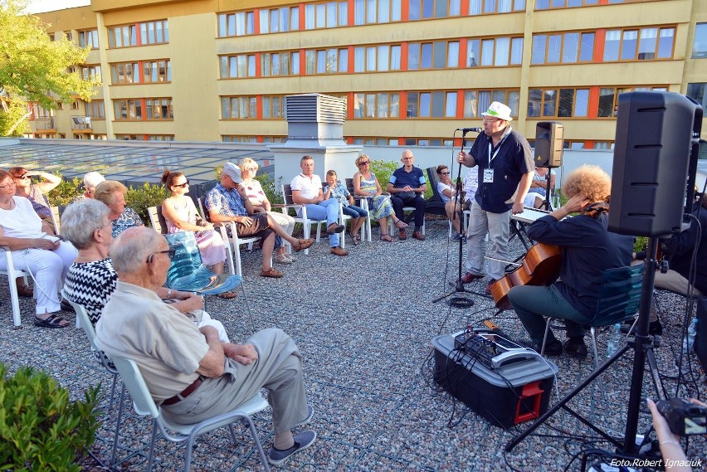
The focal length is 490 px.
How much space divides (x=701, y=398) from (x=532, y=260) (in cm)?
132

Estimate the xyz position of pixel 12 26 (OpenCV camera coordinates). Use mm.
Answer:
(-12781, -7846, 18250)

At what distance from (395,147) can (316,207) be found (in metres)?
13.4

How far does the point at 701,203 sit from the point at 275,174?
6.47 m

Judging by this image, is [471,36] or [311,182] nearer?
[311,182]

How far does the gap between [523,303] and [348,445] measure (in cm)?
156

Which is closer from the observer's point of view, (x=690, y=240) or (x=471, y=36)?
(x=690, y=240)

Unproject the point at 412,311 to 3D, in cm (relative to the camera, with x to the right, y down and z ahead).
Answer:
(55, 70, 454)

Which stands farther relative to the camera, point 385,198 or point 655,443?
point 385,198

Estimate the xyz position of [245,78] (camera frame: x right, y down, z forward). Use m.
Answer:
(-6.20, -9.03, 27.84)

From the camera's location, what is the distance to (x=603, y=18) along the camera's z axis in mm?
20250

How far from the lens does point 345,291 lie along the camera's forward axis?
515 cm

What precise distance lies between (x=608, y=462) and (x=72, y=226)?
323cm

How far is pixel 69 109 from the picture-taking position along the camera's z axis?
34.5m

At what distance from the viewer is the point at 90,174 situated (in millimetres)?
4996

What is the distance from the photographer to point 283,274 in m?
5.74

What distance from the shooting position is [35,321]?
4203 millimetres

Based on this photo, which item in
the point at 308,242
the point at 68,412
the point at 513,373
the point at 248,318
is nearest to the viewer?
the point at 68,412

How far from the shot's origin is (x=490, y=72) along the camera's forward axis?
22516 mm

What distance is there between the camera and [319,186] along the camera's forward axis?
712cm

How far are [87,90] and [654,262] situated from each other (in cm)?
2743

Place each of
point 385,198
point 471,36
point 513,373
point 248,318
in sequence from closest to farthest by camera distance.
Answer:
point 513,373, point 248,318, point 385,198, point 471,36

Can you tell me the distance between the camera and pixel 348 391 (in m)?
3.12
